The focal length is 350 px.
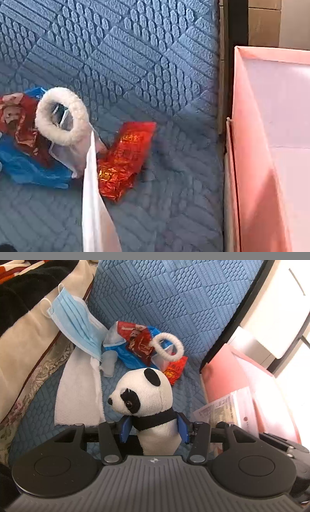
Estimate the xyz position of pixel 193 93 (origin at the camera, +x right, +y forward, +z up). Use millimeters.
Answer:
(41, 359, 34)

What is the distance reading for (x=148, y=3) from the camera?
0.323 metres

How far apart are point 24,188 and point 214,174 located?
203 millimetres

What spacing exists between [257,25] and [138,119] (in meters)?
0.542

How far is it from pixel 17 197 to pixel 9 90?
5.25 inches

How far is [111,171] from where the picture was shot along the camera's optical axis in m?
0.331

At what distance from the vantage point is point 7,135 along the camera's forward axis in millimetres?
334

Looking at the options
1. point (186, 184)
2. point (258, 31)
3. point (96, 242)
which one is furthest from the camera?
point (258, 31)

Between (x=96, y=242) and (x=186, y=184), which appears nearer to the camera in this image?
(x=96, y=242)

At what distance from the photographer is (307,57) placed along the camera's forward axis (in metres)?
0.314

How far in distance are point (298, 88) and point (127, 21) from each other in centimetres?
18.2

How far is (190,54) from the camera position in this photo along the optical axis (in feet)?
1.118

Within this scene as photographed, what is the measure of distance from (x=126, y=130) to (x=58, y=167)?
85 mm

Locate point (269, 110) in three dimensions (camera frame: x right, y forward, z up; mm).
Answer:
(119, 345, 19)

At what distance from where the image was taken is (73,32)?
34.7 centimetres

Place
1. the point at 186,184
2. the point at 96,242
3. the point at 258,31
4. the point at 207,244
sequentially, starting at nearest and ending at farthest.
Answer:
the point at 96,242 → the point at 207,244 → the point at 186,184 → the point at 258,31

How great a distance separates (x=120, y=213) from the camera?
0.315 m

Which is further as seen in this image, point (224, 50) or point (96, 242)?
point (224, 50)

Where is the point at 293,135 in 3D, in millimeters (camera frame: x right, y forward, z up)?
(154, 361, -5)

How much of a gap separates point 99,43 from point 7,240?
218 millimetres

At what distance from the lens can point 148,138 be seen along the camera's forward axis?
36.2 centimetres

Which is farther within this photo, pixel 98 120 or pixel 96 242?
pixel 98 120

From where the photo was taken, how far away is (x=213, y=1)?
1.029 ft
